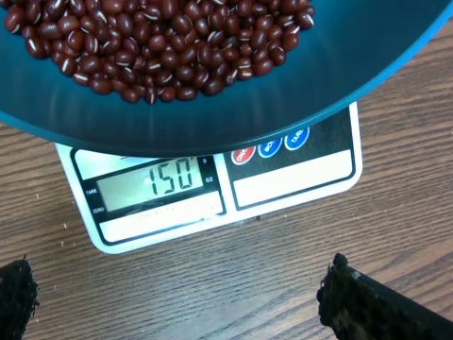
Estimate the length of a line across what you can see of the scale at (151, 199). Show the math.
Actual span ≈ 15.3 cm
Edge pixels: (75, 200), (360, 160)
Span in pixels = sqrt((360 - 75)^2 + (200 - 160)^2) = 288 px
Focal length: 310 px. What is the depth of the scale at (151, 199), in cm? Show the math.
Distance from the camera = focal length * actual span / span in pixels = 310 * 15.3 / 288 = 16.5 cm
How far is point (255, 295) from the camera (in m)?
0.190
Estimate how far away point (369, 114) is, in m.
0.178
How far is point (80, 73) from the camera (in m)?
0.116
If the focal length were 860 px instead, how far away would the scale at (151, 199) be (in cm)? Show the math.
Distance from the camera = focal length * actual span / span in pixels = 860 * 15.3 / 288 = 45.7 cm
